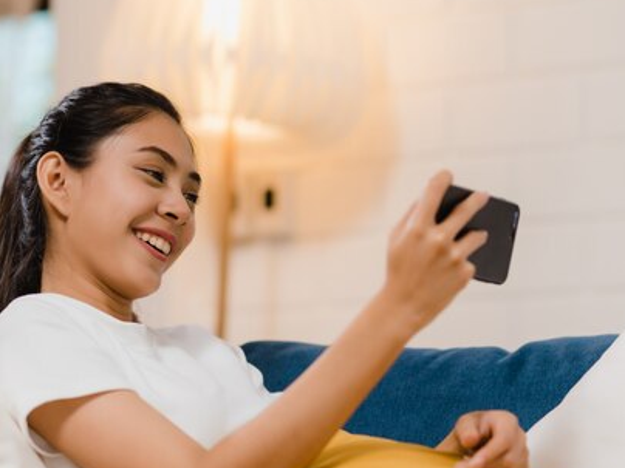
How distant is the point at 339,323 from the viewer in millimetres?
2500

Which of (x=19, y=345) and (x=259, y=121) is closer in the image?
(x=19, y=345)

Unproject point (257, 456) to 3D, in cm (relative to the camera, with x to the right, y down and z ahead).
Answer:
(-5, 19, 112)

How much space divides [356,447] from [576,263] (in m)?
1.19

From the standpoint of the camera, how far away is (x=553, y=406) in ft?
4.99

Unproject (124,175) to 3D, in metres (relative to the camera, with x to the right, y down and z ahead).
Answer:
(-0.20, -0.06, 1.46)

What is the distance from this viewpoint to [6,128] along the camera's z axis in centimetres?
389

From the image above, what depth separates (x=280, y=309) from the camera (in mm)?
2564

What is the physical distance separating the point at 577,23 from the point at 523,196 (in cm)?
32

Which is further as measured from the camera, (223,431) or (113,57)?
(113,57)

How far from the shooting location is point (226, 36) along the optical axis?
7.71 ft

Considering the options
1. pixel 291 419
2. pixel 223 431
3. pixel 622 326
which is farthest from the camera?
pixel 622 326

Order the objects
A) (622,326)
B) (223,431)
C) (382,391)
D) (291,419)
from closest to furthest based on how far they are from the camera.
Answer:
(291,419) < (223,431) < (382,391) < (622,326)

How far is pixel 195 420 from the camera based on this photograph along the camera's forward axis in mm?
1310

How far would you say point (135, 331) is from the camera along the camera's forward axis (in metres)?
1.41

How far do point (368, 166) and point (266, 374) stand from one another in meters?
0.88

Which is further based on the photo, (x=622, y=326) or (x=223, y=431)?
(x=622, y=326)

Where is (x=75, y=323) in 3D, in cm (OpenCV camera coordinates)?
(-24, 9, 134)

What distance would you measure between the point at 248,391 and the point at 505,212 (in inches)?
16.7

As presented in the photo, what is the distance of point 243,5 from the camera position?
2.36 metres

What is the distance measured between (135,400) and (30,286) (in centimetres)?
37

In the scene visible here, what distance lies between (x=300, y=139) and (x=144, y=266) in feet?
3.41

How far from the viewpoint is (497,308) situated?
2.38 metres
